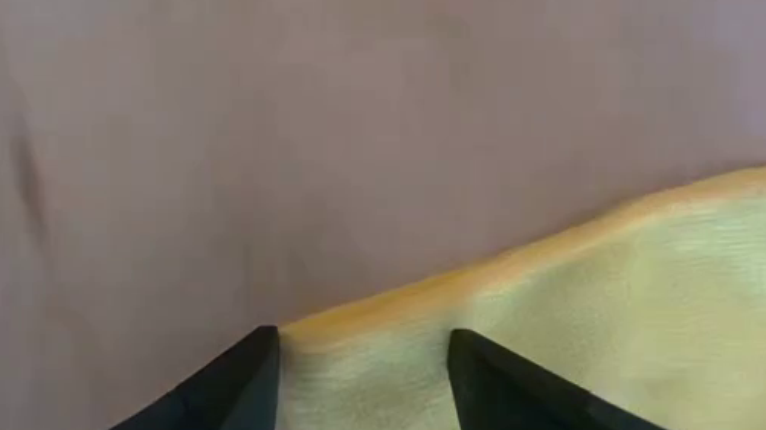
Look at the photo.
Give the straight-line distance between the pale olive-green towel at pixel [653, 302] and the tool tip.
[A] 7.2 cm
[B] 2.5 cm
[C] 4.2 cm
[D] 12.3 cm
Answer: [A]
